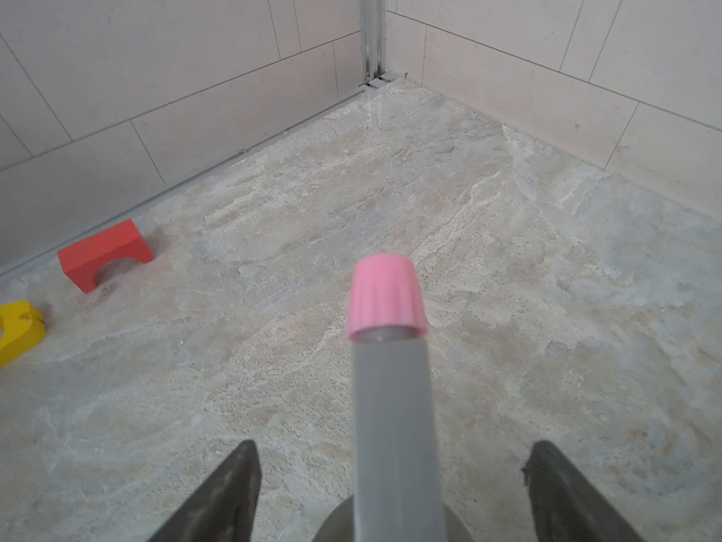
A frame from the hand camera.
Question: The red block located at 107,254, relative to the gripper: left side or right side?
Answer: left

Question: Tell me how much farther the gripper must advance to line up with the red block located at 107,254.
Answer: 21.8 cm

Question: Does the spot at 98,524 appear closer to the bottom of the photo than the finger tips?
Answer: yes

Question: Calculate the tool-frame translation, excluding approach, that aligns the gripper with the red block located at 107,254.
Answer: 25.2 cm to the left and 5.7 cm down

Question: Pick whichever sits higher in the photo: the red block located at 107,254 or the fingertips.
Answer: the red block located at 107,254

